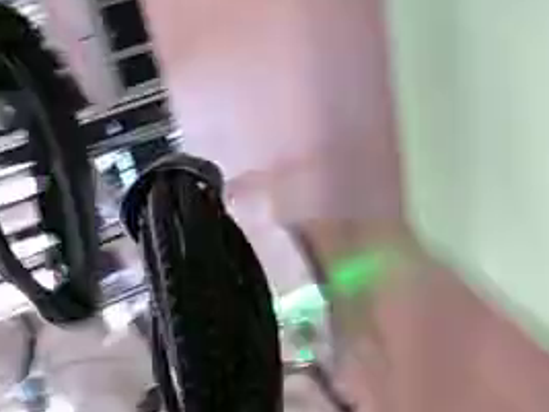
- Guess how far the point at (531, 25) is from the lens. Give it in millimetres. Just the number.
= 480
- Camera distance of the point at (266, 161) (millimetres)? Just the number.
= 1162
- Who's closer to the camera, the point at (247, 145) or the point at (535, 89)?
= point at (535, 89)
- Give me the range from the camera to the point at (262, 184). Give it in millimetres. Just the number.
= 1235
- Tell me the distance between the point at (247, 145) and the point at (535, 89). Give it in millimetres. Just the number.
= 758
